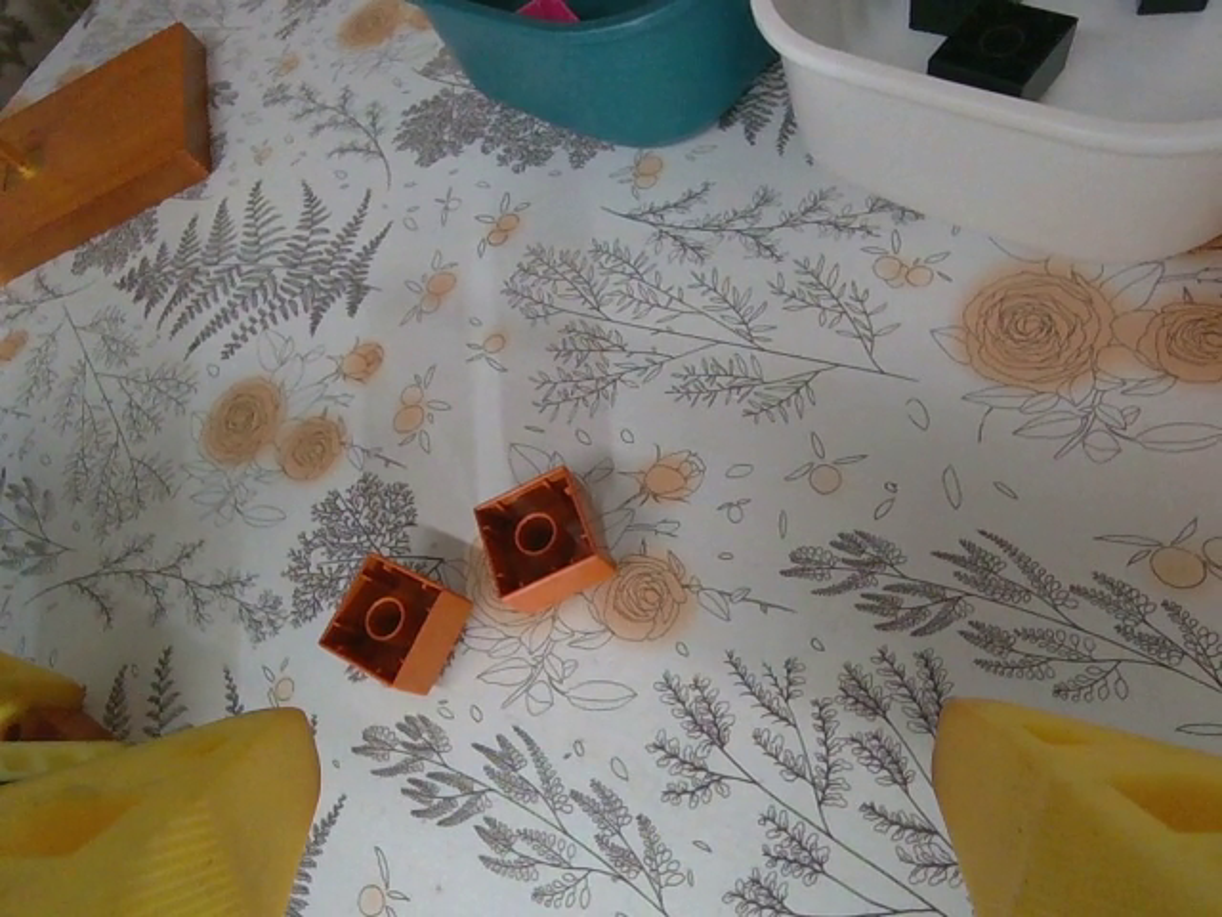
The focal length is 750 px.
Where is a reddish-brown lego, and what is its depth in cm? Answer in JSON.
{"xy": [545, 553], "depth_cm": 21.5}
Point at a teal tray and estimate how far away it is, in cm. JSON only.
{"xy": [646, 71], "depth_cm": 25.2}
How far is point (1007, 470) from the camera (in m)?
0.208
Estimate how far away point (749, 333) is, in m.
0.250
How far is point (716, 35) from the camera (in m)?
0.249
